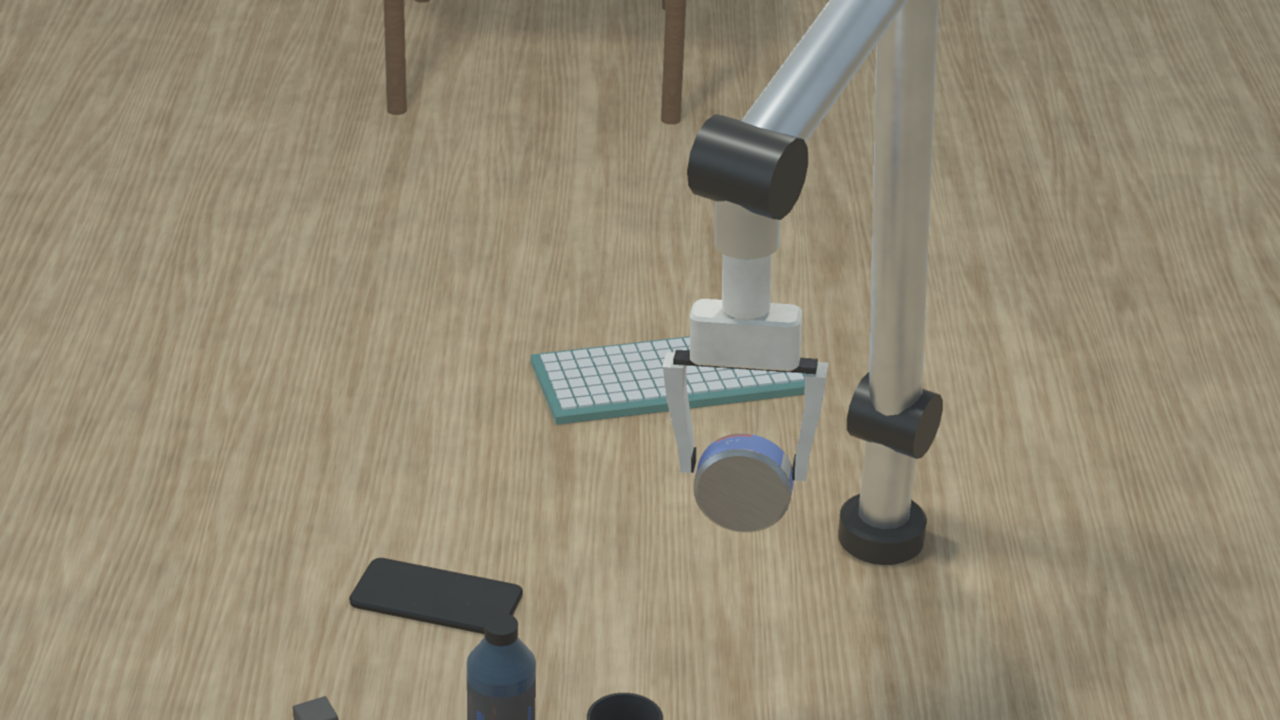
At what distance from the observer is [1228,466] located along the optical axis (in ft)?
8.184

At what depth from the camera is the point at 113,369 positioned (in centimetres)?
258.4

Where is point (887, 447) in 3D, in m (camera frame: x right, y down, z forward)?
(0.247, 0.087, 2.266)

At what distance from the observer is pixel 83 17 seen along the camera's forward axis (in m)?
3.376

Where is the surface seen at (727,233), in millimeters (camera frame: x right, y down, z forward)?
(71, -102, 1833)

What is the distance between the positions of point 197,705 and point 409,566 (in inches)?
10.76

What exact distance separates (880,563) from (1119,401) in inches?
17.30

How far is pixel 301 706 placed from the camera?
2.069m

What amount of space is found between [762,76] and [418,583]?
1.264 m

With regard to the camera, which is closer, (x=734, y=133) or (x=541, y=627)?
(x=734, y=133)

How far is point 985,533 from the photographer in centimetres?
237.7

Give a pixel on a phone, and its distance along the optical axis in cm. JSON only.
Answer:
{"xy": [433, 595], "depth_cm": 224.8}

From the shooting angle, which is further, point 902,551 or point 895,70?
point 902,551

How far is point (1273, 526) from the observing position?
2404 millimetres

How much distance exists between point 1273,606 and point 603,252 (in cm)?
95.9

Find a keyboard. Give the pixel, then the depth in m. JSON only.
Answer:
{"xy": [640, 381], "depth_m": 2.568}

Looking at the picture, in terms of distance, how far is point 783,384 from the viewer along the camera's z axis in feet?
8.456

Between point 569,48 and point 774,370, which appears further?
point 569,48

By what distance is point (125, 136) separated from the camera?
306.2cm
